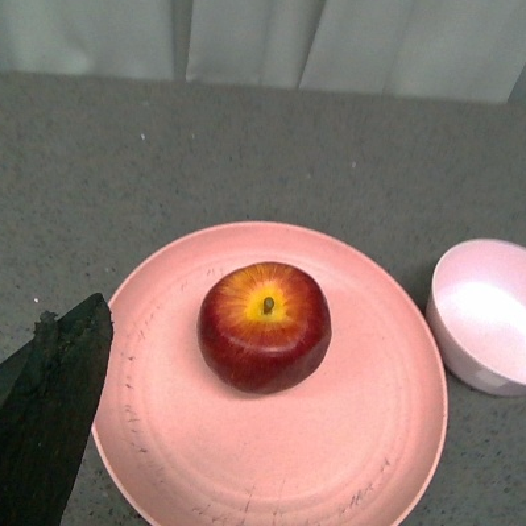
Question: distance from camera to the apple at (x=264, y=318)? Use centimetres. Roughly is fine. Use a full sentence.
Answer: The z-distance from the camera to the apple at (x=264, y=318) is 30 cm.

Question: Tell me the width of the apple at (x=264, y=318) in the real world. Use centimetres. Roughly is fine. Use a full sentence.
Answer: A gripper closing on the apple at (x=264, y=318) needs an opening of about 8 cm.

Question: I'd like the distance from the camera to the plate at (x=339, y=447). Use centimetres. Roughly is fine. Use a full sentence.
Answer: In this image, the depth of the plate at (x=339, y=447) is roughly 32 cm.

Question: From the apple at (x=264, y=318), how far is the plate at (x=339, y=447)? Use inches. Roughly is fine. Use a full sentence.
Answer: The vector from the apple at (x=264, y=318) to the plate at (x=339, y=447) has a length of 4 in.

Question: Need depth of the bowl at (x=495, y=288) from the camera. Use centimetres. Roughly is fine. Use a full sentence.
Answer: Seen from the camera, the bowl at (x=495, y=288) lies at a depth of 42 cm.

